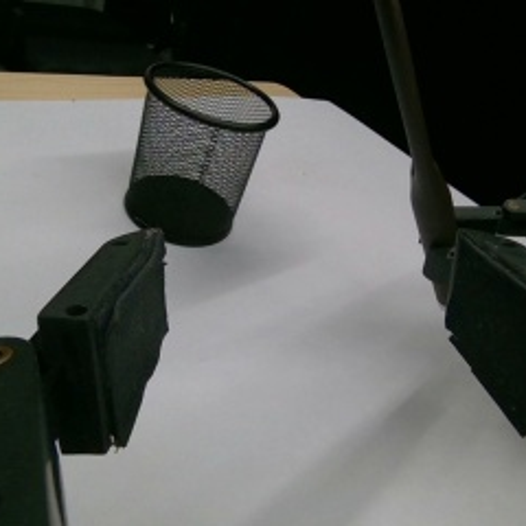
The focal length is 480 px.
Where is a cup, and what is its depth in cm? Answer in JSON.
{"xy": [196, 150], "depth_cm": 29.2}
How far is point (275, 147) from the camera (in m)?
0.520
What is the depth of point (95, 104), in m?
0.448
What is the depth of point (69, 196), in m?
0.335
